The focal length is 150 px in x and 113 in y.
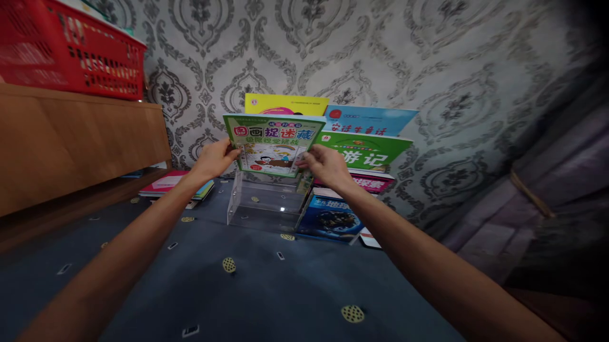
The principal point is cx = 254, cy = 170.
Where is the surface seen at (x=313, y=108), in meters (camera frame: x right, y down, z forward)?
(0.130, -0.179, 0.328)

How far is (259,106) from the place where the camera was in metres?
0.344

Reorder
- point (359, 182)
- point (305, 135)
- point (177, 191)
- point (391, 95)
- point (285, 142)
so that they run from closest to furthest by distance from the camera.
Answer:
point (177, 191) < point (305, 135) < point (285, 142) < point (359, 182) < point (391, 95)

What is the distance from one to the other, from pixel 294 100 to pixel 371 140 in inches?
7.59

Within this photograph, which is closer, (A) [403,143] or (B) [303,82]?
(A) [403,143]

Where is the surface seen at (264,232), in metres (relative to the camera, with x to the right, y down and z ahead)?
(0.030, 0.240, 0.442)

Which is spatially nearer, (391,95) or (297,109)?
(297,109)

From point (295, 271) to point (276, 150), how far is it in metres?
0.358

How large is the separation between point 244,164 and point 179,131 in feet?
1.641

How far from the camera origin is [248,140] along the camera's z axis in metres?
0.306

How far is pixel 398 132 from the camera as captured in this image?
0.327 metres

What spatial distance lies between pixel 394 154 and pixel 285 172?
236mm

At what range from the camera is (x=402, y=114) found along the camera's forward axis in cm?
30.2

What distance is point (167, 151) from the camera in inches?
29.72

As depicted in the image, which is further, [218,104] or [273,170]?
[218,104]

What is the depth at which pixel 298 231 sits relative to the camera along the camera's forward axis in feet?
1.409

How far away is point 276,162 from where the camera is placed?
1.242ft

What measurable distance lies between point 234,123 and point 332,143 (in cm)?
21.8

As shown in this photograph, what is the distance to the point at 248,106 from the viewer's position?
0.350 metres

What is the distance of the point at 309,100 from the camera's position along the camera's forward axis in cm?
31.9

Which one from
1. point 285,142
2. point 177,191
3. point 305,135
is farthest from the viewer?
point 285,142

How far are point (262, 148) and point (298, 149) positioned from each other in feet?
0.251

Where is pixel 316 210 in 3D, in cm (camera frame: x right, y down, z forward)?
(15.3, 12.7, 36.5)
